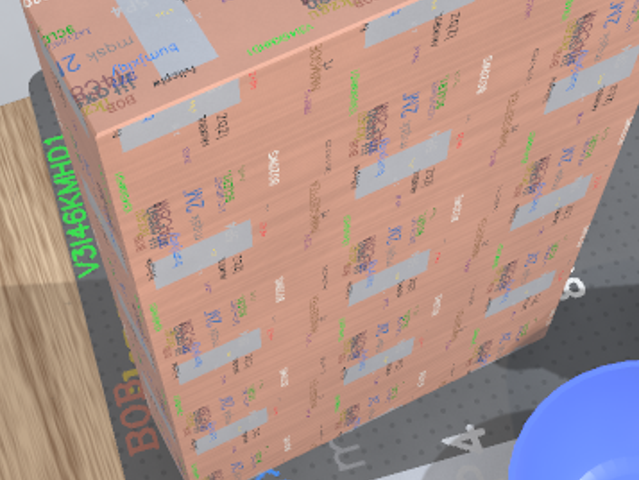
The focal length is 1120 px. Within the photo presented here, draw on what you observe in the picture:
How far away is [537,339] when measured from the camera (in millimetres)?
571

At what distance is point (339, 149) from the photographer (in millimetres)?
344

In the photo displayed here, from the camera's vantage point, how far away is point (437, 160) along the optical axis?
379mm

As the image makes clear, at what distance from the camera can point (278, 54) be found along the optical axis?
0.297 m

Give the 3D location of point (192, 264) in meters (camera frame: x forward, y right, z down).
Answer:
(0.353, -0.040, 0.008)

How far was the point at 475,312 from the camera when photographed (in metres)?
0.502

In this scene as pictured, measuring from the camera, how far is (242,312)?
1.295ft

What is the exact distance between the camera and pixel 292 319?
418 millimetres

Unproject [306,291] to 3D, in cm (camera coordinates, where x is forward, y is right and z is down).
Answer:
(40.6, -0.5, 1.8)

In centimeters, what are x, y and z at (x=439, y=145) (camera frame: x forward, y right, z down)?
(37.3, 3.8, -3.0)

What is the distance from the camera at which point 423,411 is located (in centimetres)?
55.1

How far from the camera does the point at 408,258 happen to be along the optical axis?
1.400ft
